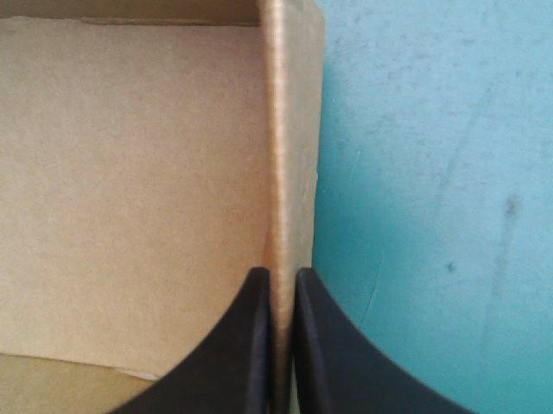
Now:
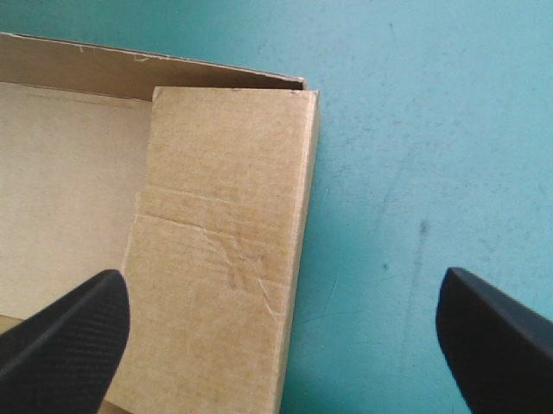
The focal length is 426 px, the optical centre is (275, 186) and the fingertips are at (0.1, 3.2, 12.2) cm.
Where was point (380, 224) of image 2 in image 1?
[443, 203]
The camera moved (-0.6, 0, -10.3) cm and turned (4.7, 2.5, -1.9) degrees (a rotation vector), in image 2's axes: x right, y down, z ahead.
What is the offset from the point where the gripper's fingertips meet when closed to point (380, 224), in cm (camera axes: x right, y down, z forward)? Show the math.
Match in image 1: (443, 203)
Lens distortion: small
With the camera's turn undone = (443, 203) rotated by (-4.7, -2.5, 1.9) degrees = (422, 243)
Parallax in x = 422 − 380 = 42 px
Pixels from centre = 422 − 275 = 147 px
Depth = (focal length × move right − pixels from centre × move ahead) ÷ parallax = (426 × (-0.6) − 147 × (-10.3)) ÷ 42 = (-255.6 − (-1514.1)) ÷ 42 = 1258.5 ÷ 42 = 30.0 cm
Right of the camera = (x − centre x) × depth ÷ focal length = (380 − 275) × 30.0 ÷ 426 = 7.4 cm
Down from the camera = (y − centre y) × depth ÷ focal length = (224 − 186) × 30.0 ÷ 426 = 2.7 cm
Offset = (right, down, depth) − fingertips = (7.4, 2.7, 30.0) − (0.1, 3.2, 12.2) = (7.3, -0.5, 17.8) cm
Is that point where the fingertips would close? no
